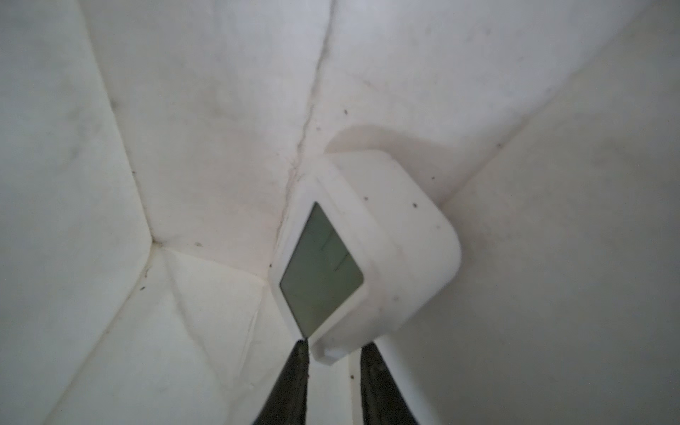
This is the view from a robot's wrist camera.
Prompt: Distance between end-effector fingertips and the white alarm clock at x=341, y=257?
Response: 1.5 inches.

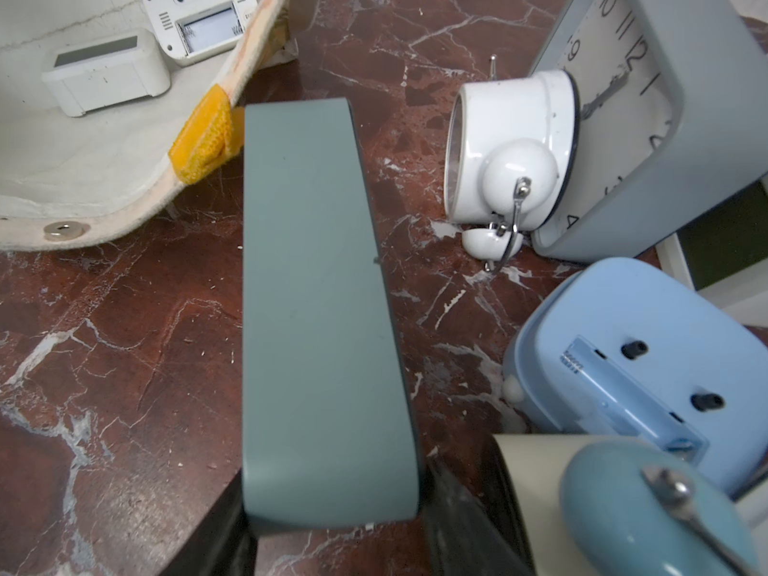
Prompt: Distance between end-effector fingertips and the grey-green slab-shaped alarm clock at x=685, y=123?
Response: 6.6 inches.

